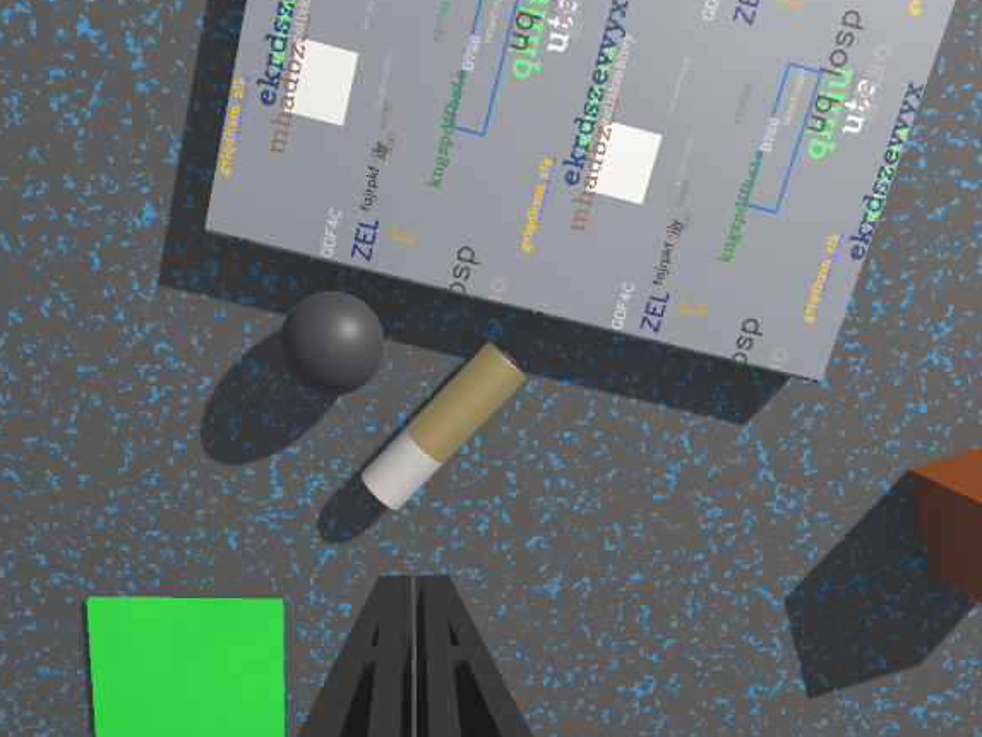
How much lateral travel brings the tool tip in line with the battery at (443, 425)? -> Right 0.4 in.
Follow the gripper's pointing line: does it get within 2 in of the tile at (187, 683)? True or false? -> False.
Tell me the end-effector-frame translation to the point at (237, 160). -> Left 2.1 in, then up 3.3 in, then forward 5.0 in.
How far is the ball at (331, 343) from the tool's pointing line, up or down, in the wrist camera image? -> Up 1.1 in.
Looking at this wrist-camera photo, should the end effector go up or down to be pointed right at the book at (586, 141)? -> Up.
